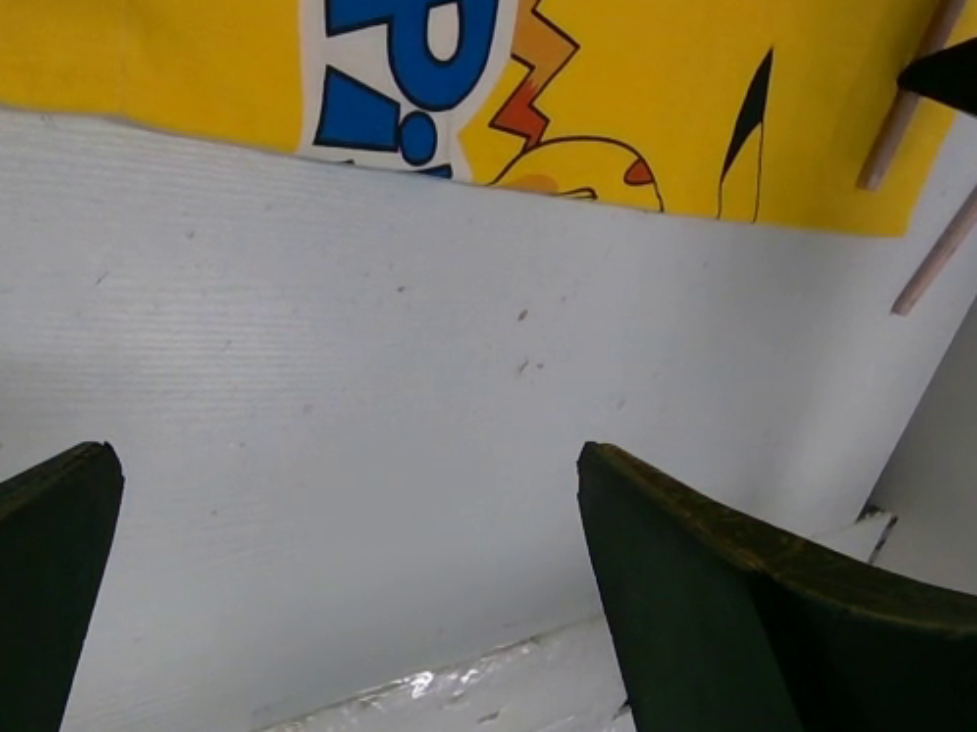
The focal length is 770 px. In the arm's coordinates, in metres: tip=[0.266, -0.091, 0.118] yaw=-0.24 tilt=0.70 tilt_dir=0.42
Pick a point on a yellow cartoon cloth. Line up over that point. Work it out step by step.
Yellow cartoon cloth: at (609, 48)
Spot straight below the gripper: (154, 286)
Offset right in the image ≈ 0.184 m
Offset up in the image ≈ 0.057 m
Image right, in the arm's axes = (cos(yaw), sin(yaw)) = (cos(-0.24), sin(-0.24)) = (0.971, -0.238)
Image up, in the arm's axes = (-sin(yaw), cos(yaw)) = (0.238, 0.971)
Move = offset right × image right + offset up × image up = 0.184 × (0.971, -0.238) + 0.057 × (0.238, 0.971) = (0.192, 0.012) m
Goal = tip + move = (0.266, -0.091) + (0.192, 0.012) = (0.458, -0.079) m
Distance to move = √(0.192² + 0.012²) = 0.192 m
Already lined up (within 0.02 m)? 0.192 ≥ 0.02, so no
